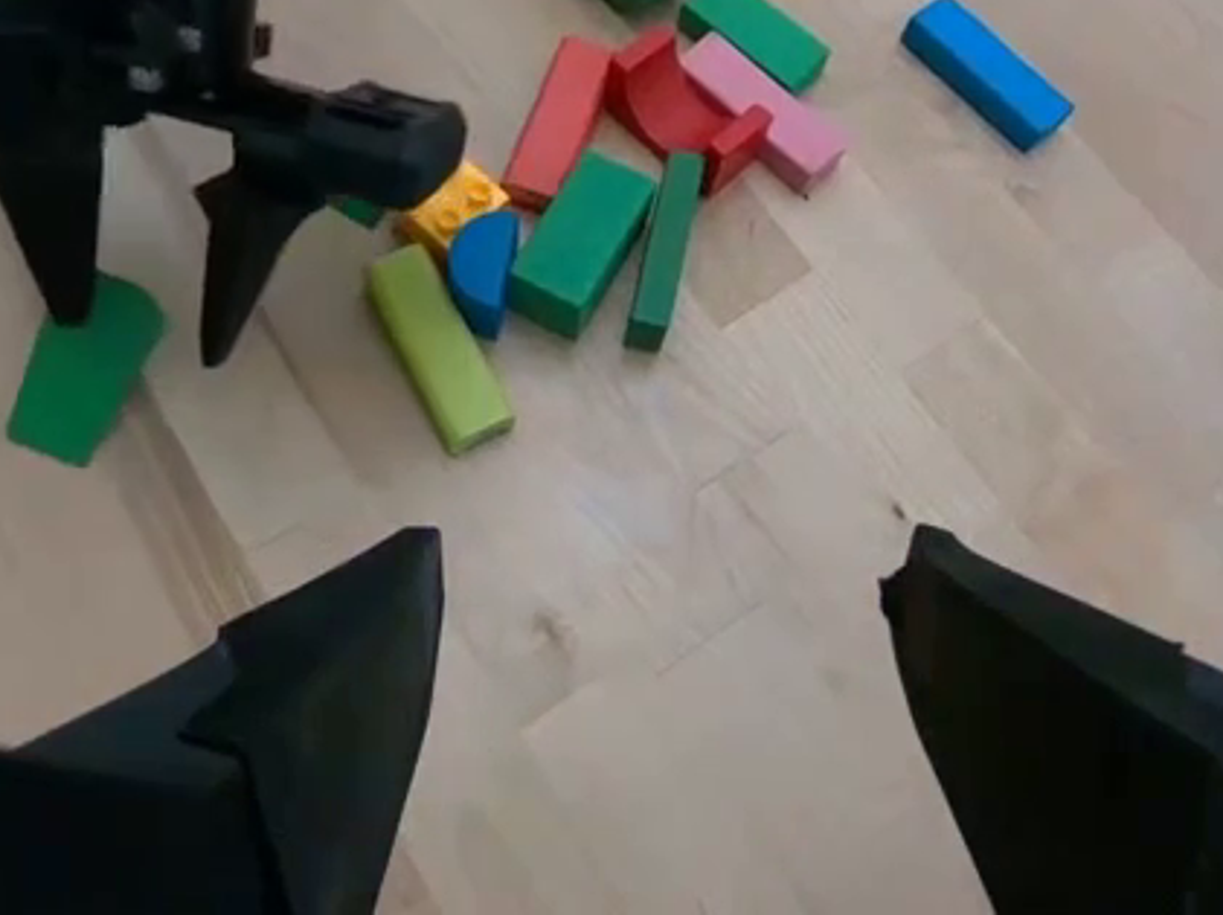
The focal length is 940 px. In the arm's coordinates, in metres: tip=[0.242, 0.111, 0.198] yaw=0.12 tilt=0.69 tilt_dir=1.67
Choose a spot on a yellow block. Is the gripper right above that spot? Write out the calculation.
Yellow block: at (469, 198)
Going straight down, the gripper lands at: (606, 667)
Gap right in the picture ≈ -0.051 m
Gap up in the picture ≈ 0.163 m
Picture right, in the arm's axes = (cos(yaw), sin(yaw)) = (cos(0.12), sin(0.12)) = (0.993, 0.120)
Picture up, in the arm's axes = (-sin(yaw), cos(yaw)) = (-0.120, 0.993)
Move = gap right × picture right + gap up × picture up = -0.051 × (0.993, 0.120) + 0.163 × (-0.120, 0.993) = (-0.070, 0.156) m
New position = tip + move = (0.242, 0.111) + (-0.070, 0.156) = (0.172, 0.267) m
Length of the move = √((-0.070)² + 0.156²) = 0.171 m
Lined up (within 0.02 m)? 0.171 ≥ 0.02, so no
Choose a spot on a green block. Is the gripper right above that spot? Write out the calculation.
Green block: at (88, 361)
Going straight down, the gripper lands at: (606, 667)
Gap right in the picture ≈ -0.180 m
Gap up in the picture ≈ 0.099 m
Picture right, in the arm's axes = (cos(yaw), sin(yaw)) = (cos(0.12), sin(0.12)) = (0.993, 0.120)
Picture up, in the arm's axes = (-sin(yaw), cos(yaw)) = (-0.120, 0.993)
Move = gap right × picture right + gap up × picture up = -0.180 × (0.993, 0.120) + 0.099 × (-0.120, 0.993) = (-0.191, 0.077) m
New position = tip + move = (0.242, 0.111) + (-0.191, 0.077) = (0.051, 0.188) m
Length of the move = √((-0.191)² + 0.077²) = 0.206 m
Lined up (within 0.02 m)? 0.206 ≥ 0.02, so no
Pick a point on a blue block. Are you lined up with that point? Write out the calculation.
Blue block: at (951, 42)
Going straight down, the gripper lands at: (606, 667)
Gap right in the picture ≈ 0.147 m
Gap up in the picture ≈ 0.256 m
Picture right, in the arm's axes = (cos(yaw), sin(yaw)) = (cos(0.12), sin(0.12)) = (0.993, 0.120)
Picture up, in the arm's axes = (-sin(yaw), cos(yaw)) = (-0.120, 0.993)
Move = gap right × picture right + gap up × picture up = 0.147 × (0.993, 0.120) + 0.256 × (-0.120, 0.993) = (0.115, 0.272) m
New position = tip + move = (0.242, 0.111) + (0.115, 0.272) = (0.357, 0.383) m
Length of the move = √(0.115² + 0.272²) = 0.295 m
Lined up (within 0.02 m)? 0.295 ≥ 0.02, so no
